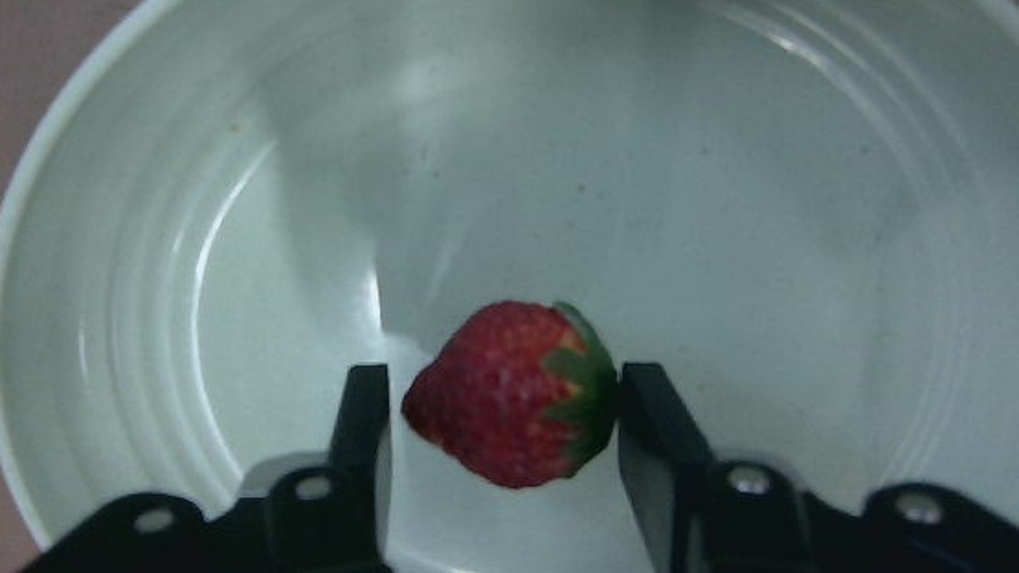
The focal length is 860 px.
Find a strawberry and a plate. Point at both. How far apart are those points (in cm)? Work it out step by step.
Strawberry: pixel (515, 395), depth ≈ 13.8 cm
Plate: pixel (678, 92), depth ≈ 14.0 cm
Gap across the image ≈ 5.6 cm
Depth gap = 14.0 - 13.8 = 0.2 cm
Total distance = sqrt(gap across the image^2 + depth gap^2) = sqrt(5.6^2 + 0.2^2) = 5.6 cm
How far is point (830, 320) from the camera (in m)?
0.158
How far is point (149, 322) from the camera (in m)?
0.159
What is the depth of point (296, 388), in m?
0.169
